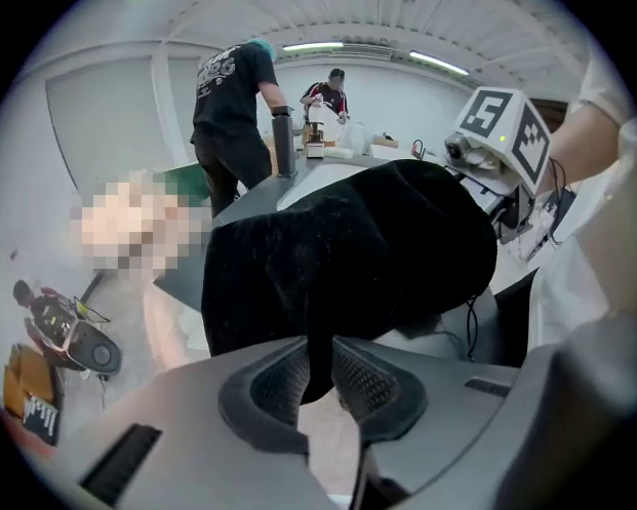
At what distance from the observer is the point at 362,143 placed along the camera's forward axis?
3374mm

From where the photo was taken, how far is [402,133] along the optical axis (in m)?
3.162

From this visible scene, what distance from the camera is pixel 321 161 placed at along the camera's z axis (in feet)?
1.756

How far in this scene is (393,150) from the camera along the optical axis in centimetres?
216.0

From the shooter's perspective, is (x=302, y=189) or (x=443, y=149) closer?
(x=302, y=189)

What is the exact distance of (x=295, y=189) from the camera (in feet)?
1.157

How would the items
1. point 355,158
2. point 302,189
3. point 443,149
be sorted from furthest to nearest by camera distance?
point 443,149 → point 355,158 → point 302,189

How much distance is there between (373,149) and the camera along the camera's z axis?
206.5cm

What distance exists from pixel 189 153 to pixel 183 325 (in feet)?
9.912

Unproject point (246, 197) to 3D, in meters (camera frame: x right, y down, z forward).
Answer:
(-0.158, -0.128, 0.315)

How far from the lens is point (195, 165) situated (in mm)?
1599

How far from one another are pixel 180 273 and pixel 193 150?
335.7 centimetres

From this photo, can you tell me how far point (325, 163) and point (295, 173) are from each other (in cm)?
17.5

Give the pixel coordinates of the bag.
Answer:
(347, 250)

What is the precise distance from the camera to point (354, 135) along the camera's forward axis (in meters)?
3.305

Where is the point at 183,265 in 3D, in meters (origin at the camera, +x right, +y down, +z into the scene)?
(-0.196, 0.013, 0.183)

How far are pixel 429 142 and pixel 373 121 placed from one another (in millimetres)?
1565
